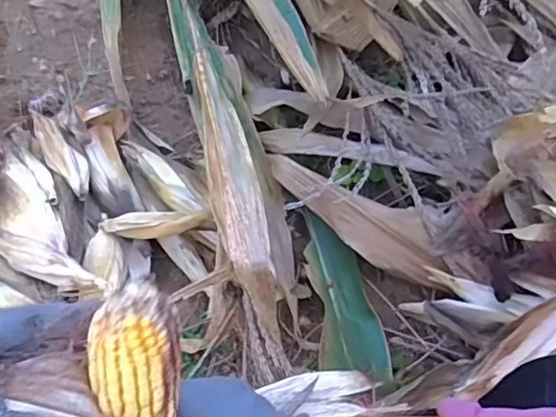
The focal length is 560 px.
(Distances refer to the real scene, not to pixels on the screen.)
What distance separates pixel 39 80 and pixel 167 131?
30.4 cm

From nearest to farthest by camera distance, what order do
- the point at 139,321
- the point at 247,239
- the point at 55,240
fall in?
the point at 139,321, the point at 247,239, the point at 55,240

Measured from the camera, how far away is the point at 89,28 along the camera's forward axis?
1066 mm

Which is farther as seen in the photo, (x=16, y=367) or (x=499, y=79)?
(x=499, y=79)

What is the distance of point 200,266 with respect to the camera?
0.831 metres

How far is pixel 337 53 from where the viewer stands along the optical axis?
0.833m

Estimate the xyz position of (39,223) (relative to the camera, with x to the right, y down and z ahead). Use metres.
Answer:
(-0.308, 0.019, 0.706)

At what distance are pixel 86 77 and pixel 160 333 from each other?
0.843m

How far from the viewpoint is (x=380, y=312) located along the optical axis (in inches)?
31.50

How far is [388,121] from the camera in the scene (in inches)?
31.23

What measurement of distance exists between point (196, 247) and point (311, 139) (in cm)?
23.3

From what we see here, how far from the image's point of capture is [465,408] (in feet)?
1.165

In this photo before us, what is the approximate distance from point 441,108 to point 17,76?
79.2cm

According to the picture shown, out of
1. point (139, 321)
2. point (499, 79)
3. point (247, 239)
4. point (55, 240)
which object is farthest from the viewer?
point (499, 79)

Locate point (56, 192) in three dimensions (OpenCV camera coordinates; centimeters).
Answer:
(-31.5, -2.2, 77.9)

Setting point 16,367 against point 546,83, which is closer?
point 16,367

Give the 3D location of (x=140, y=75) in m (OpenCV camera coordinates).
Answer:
(-0.248, -0.240, 0.994)

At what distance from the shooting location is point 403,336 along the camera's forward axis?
0.781 meters

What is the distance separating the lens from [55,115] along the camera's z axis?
0.911 m

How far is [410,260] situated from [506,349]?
15.9 centimetres

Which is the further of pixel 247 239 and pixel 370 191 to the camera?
pixel 370 191

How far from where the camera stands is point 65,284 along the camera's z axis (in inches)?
26.01

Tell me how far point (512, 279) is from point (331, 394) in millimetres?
327
